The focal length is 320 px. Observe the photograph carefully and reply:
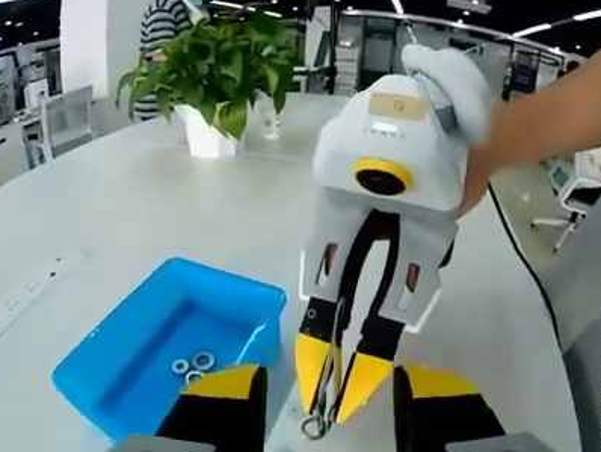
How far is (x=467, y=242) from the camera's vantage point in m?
0.407

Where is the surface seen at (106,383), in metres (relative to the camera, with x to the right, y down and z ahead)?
(-0.161, 0.127, 0.202)

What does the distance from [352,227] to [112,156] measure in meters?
0.794

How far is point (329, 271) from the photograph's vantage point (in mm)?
180

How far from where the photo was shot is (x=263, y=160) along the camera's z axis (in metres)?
0.675

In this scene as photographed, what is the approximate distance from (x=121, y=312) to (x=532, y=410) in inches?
13.76

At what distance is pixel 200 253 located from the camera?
15.03 inches

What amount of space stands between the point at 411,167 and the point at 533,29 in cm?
665.6

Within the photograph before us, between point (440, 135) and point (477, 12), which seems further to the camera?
point (477, 12)

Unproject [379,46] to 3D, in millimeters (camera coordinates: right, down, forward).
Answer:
(1458, -3455, 5295)

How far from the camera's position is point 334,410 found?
0.522 feet

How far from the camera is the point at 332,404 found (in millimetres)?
161

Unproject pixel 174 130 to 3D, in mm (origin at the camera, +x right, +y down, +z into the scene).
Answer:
(-415, -306, 953)

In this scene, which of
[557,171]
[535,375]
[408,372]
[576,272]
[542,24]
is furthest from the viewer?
[542,24]

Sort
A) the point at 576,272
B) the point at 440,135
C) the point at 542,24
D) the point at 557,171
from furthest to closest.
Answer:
the point at 542,24 > the point at 557,171 > the point at 576,272 > the point at 440,135

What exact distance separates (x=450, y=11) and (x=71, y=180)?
631.1 centimetres

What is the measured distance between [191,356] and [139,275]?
0.141m

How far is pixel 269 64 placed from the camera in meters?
0.564

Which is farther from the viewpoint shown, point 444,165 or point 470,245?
point 470,245

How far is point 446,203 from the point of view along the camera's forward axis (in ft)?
0.461

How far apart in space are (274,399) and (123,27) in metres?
3.269

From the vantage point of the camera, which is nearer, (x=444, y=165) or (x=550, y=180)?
(x=444, y=165)

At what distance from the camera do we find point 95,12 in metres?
2.011
